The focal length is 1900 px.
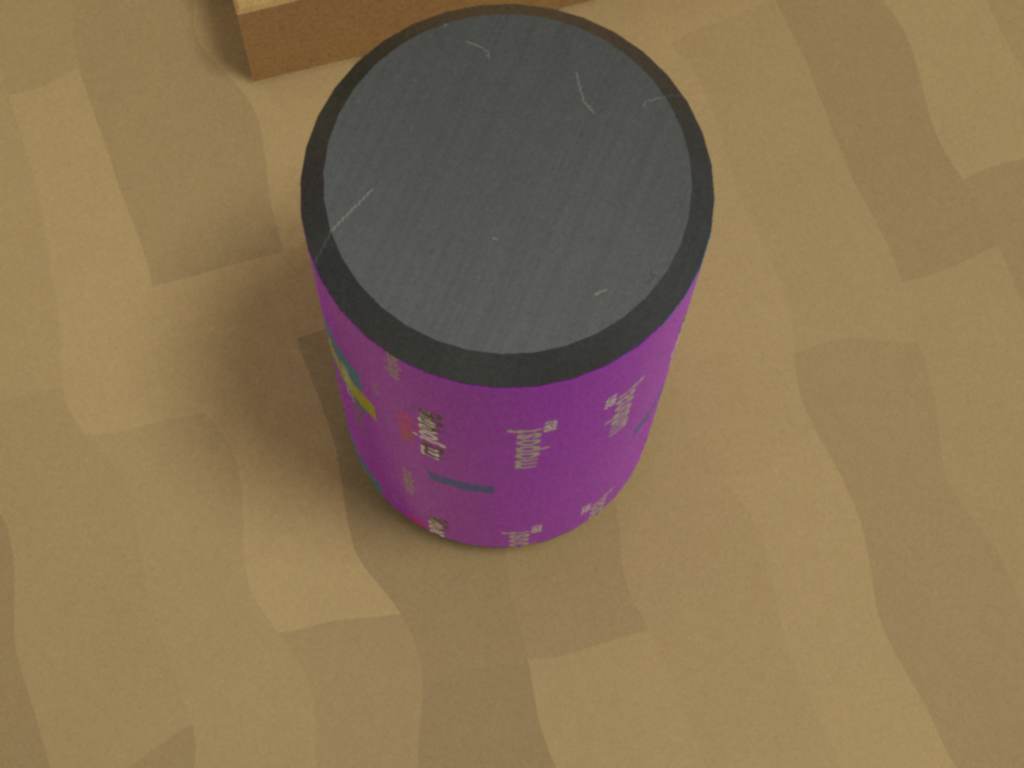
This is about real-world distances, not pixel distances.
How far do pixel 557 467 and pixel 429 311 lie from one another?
0.062 meters

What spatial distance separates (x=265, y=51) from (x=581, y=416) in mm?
149

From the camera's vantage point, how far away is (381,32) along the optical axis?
43.1 cm

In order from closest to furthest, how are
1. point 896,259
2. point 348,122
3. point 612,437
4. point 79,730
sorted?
point 348,122 → point 612,437 → point 79,730 → point 896,259

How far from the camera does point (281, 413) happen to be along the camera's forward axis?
1.359 ft

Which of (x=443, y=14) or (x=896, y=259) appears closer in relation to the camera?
(x=443, y=14)

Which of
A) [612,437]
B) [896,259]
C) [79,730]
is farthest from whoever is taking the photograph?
[896,259]

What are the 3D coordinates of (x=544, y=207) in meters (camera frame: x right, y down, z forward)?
(0.005, -0.028, 0.298)

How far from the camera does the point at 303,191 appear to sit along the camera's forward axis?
0.302 metres

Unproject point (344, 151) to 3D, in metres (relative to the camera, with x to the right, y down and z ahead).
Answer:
(-0.026, -0.037, 0.300)

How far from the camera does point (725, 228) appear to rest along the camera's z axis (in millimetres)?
429

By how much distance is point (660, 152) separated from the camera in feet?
0.988

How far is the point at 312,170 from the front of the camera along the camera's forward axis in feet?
0.989

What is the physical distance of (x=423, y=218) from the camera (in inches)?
11.69

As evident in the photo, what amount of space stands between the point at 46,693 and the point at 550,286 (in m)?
0.164

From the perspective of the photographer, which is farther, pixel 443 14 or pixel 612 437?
pixel 612 437

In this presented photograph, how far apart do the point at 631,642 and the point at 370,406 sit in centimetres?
9.5

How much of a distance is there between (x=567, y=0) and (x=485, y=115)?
0.147 m

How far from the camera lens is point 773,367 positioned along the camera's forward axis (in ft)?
1.376

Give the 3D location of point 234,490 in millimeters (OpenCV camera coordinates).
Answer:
(-60, 23, 409)

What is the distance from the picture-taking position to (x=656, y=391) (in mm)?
347

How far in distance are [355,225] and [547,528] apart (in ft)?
0.372
